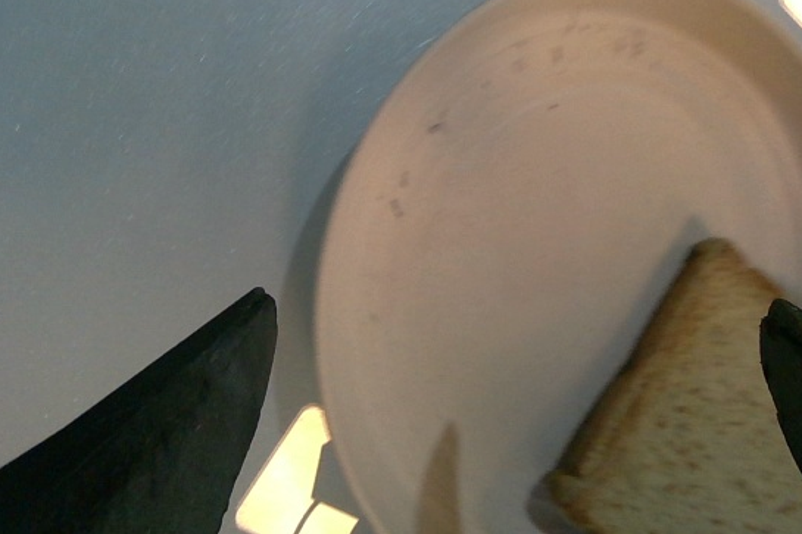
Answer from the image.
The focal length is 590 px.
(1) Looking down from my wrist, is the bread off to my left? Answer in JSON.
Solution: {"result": false}
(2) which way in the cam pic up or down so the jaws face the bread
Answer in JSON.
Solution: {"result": "down"}
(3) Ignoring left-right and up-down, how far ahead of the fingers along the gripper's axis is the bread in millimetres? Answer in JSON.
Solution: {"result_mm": 46}
